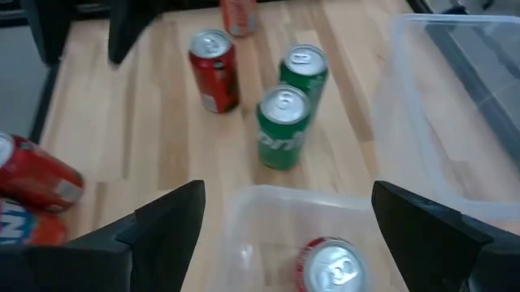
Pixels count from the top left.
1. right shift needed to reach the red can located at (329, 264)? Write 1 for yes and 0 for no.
1
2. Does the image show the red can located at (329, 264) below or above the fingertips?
The red can located at (329, 264) appears below the fingertips in the image.
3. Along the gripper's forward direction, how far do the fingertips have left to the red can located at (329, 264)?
7.0 cm more.
